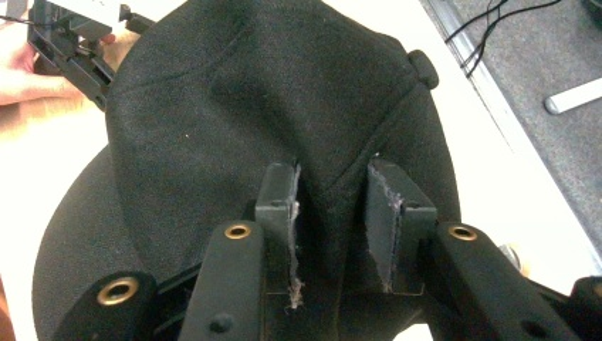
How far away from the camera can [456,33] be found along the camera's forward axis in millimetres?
1246

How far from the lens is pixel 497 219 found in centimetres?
39.3

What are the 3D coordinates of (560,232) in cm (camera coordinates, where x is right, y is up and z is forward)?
(33.8, -8.1, 39.9)

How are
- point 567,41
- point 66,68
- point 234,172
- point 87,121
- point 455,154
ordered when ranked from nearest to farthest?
point 234,172, point 66,68, point 87,121, point 455,154, point 567,41

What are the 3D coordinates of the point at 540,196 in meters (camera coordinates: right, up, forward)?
(0.320, -0.036, 0.408)

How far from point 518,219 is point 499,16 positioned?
4.208ft

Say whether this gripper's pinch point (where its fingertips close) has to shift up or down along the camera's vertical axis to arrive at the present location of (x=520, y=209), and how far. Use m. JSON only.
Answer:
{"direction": "down", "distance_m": 0.045}

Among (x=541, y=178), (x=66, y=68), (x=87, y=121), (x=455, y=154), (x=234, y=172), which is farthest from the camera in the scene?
(x=541, y=178)

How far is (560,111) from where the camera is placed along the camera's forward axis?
1170 millimetres

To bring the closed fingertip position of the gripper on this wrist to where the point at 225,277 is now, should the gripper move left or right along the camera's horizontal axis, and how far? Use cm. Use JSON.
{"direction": "left", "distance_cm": 2.3}

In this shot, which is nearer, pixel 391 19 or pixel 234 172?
pixel 234 172

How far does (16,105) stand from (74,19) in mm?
158

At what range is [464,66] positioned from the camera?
121.0 centimetres

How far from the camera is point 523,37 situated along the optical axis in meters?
1.28

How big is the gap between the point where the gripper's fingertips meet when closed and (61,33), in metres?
0.31

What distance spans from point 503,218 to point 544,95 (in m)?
1.15

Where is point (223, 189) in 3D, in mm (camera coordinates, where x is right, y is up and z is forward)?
(-28, -7, 114)

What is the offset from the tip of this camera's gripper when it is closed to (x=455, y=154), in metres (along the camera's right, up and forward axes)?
(0.197, 0.028, 0.297)

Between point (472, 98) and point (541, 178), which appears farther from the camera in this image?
point (541, 178)

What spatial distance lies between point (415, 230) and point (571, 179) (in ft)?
4.72

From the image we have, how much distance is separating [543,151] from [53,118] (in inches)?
56.67

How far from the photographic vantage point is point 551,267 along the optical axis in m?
0.39

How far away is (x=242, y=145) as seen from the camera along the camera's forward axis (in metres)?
0.12

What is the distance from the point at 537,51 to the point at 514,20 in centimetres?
16.5

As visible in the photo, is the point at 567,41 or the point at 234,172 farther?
the point at 567,41

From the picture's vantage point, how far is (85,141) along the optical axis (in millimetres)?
354

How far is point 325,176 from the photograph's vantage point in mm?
97
